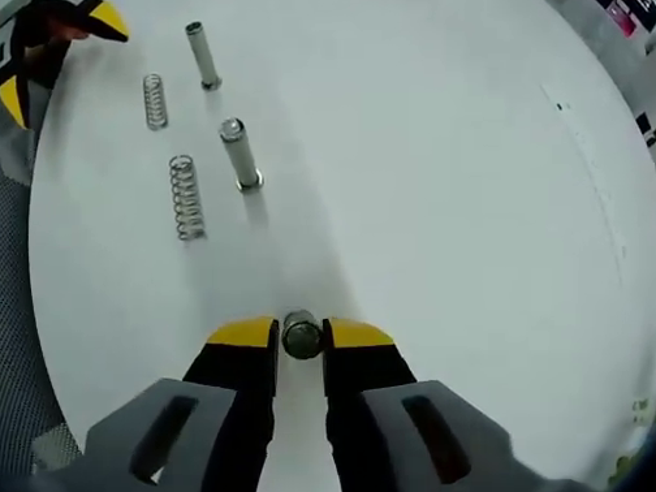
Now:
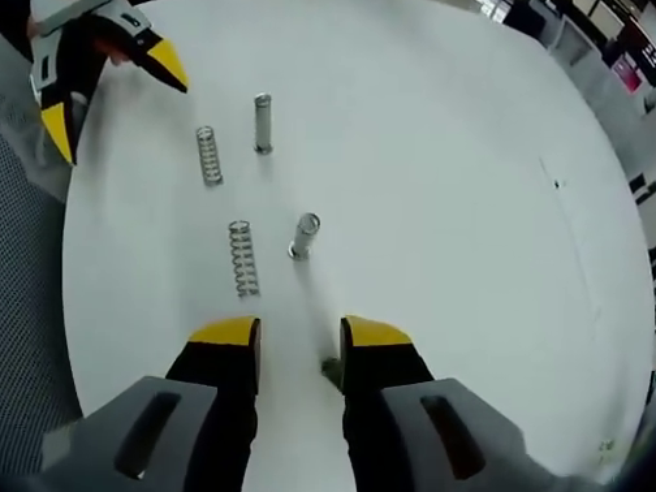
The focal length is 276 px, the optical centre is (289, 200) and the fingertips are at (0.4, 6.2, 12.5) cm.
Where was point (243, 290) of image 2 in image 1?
[187, 233]
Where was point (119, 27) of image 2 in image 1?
[64, 2]
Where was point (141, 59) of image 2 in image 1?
[87, 25]
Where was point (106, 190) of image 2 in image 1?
[66, 160]
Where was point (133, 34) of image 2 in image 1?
[76, 4]
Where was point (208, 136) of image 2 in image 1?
[156, 83]
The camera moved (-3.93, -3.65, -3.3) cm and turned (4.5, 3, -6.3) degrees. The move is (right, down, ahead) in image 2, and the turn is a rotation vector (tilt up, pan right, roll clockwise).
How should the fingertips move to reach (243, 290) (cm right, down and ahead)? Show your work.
Same point in image 1: (187, 233)
Lens distortion: small
With the camera's turn undone = (187, 233) rotated by (-4.5, -3, 6.3) degrees = (165, 244)
Shift in x = 165 − 243 = -78 px
Pixels from centre = 165 − 289 = -124 px
Depth = (focal length × move right − pixels from centre × move ahead) / shift = (276 × (-3.93) − (-124) × (-3.3)) / (-78) = (-1084.68 − 409.2) / (-78) = -1493.88 / (-78) = 19.2 cm
Right of the camera ≈ -3.3 cm
Down from the camera ≈ 6.5 cm
From the fingertips = (right, down, depth) − fingertips = (-3.3, 6.5, 19.2) − (0.4, 6.2, 12.5) = (-3.7, 0.3, 6.7) cm
Would the fingertips close on that exact spot? no
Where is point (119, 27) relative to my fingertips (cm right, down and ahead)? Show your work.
Same point in image 1: (64, 2)
Lens distortion: too large to triangulate
Depth by eye ≈ 16.4 cm
Right of the camera ≈ -14.2 cm
Down from the camera ≈ -14.4 cm
From the fingertips = (right, down, depth) − fingertips = (-14.2, -14.4, 16.4) − (0.4, 6.2, 12.5) = (-14.6, -20.6, 3.9) cm
Would the fingertips close on that exact spot? no
